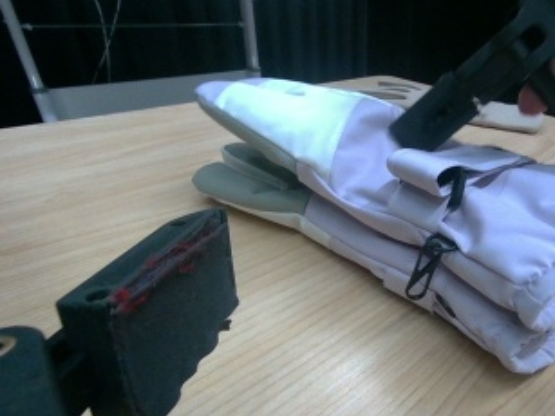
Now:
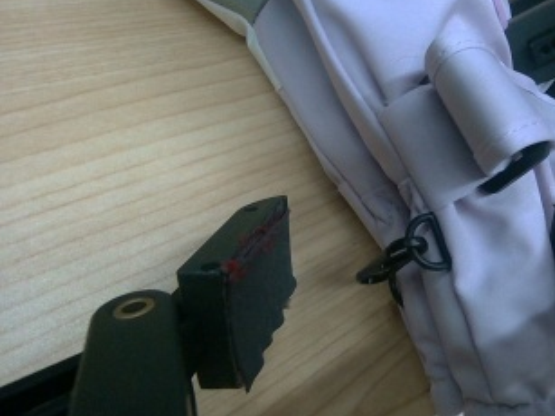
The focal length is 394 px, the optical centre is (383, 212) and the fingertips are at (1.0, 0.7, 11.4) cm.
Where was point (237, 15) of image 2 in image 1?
[292, 213]
